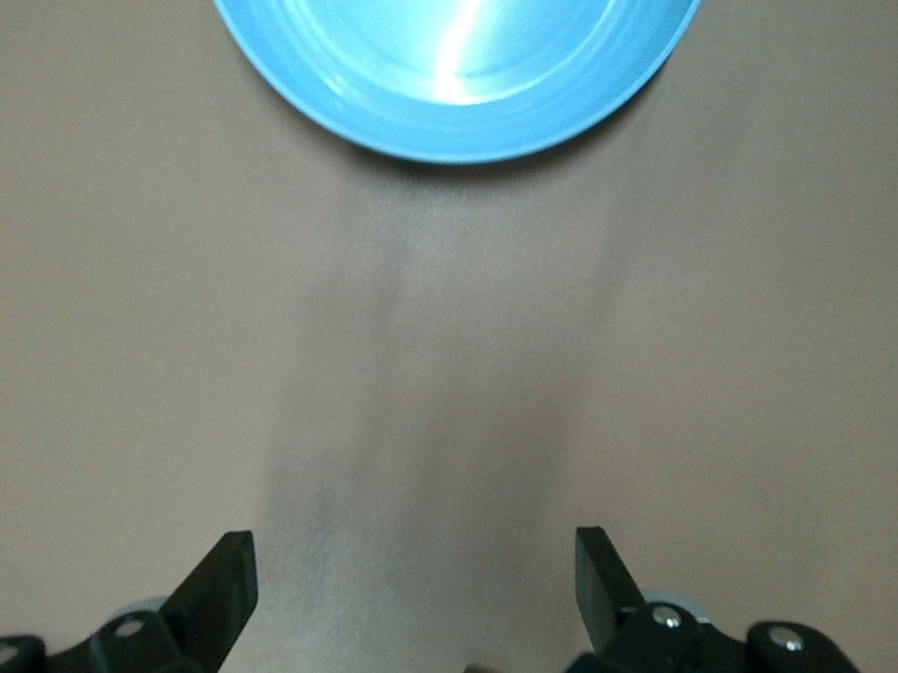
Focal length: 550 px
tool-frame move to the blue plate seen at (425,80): 1mm to the right, 158mm up and 78mm forward
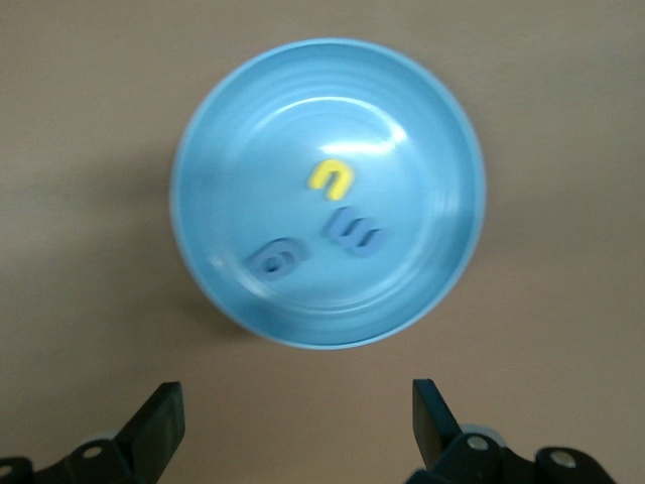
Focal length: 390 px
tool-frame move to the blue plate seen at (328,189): 14mm to the right, 84mm up and 111mm forward
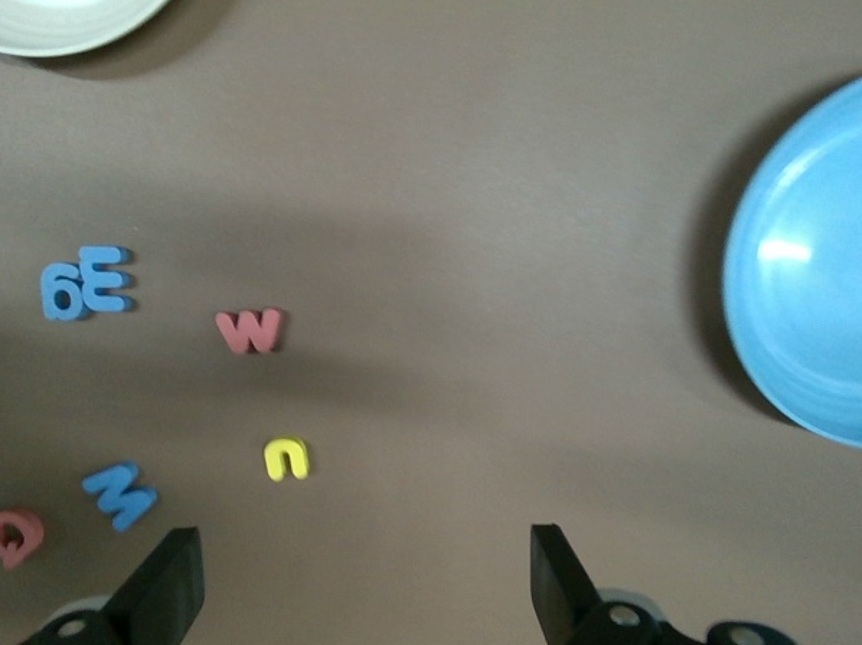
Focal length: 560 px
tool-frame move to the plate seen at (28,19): 182mm to the left, 205mm up and 148mm forward
